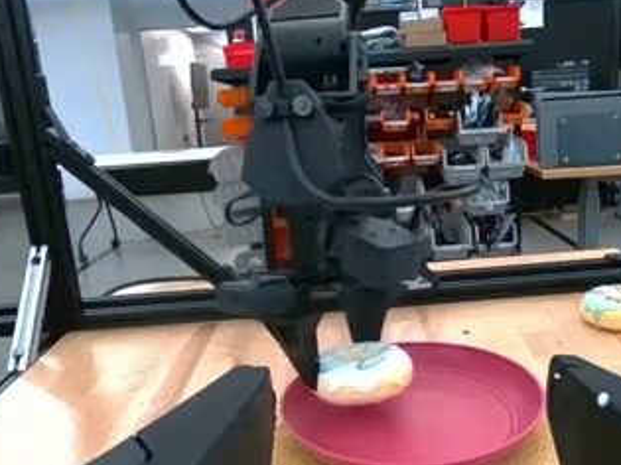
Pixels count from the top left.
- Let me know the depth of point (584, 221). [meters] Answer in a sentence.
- The z-distance from the camera to point (584, 221) is 2.30 metres.
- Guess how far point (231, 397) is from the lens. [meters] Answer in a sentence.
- Point (231, 397) sits 0.09 metres from the camera.
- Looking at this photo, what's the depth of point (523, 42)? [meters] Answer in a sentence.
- Seen from the camera, point (523, 42) lies at a depth of 1.98 metres.
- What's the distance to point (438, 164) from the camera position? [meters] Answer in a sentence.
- From the viewpoint of this photo, point (438, 164) is 2.11 metres away.
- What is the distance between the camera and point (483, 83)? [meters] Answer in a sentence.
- Point (483, 83) is at a depth of 2.01 metres.
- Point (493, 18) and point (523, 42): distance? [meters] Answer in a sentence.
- Point (523, 42) lies at a distance from point (493, 18) of about 0.12 metres.
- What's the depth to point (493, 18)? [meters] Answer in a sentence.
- Point (493, 18) appears at a camera distance of 1.99 metres.
